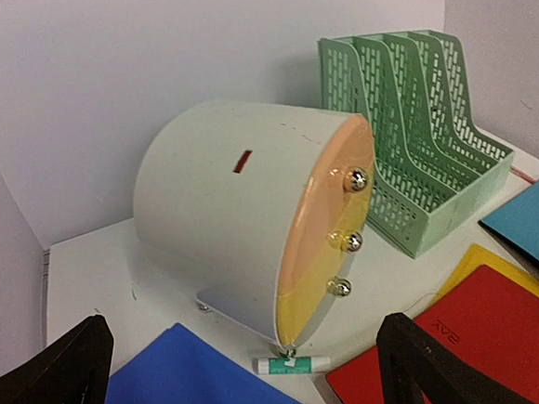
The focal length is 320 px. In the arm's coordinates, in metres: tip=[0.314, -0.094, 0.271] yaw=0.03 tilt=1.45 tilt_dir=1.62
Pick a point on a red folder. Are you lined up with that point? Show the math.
Red folder: at (489, 320)
Going straight down, the gripper lands: below the picture
Error right in the picture ≈ 0.279 m
Error up in the picture ≈ 0.096 m
Picture right, in the arm's axes = (cos(yaw), sin(yaw)) = (cos(0.03), sin(0.03)) = (1.000, 0.030)
Picture up, in the arm's axes = (-sin(yaw), cos(yaw)) = (-0.030, 1.000)
Move = error right * picture right + error up * picture up = 0.279 * (1.000, 0.030) + 0.096 * (-0.030, 1.000) = (0.276, 0.104) m
Goal = tip + move = (0.314, -0.094) + (0.276, 0.104) = (0.590, 0.010) m
Distance to move = sqrt(0.276^2 + 0.104^2) = 0.295 m
Lined up (within 0.02 m)? 0.295 >= 0.02, so no
